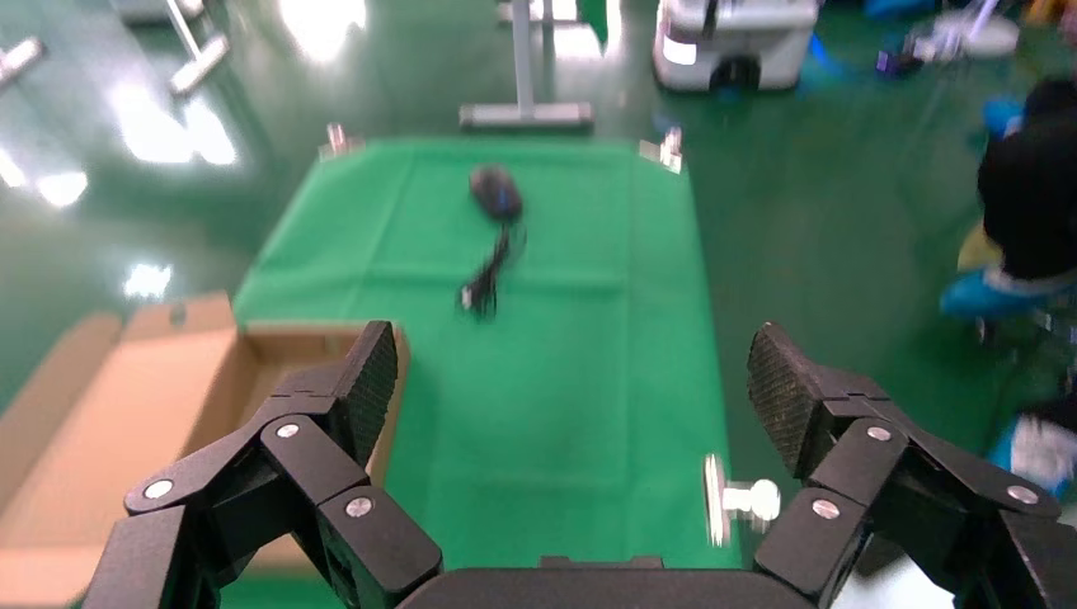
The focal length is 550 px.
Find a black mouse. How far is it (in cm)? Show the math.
Location: (495, 190)
Opposite edges: (480, 205), (513, 182)
Apparent span = sqrt((513 - 480)^2 + (205 - 182)^2) = 40 px
Actual span: about 5.7 cm
Distance = focal length * actual span / apparent span = 550 * 5.7 / 40 = 78.4 cm
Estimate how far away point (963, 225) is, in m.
1.783
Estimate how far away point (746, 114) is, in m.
2.215
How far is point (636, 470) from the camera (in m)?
0.537
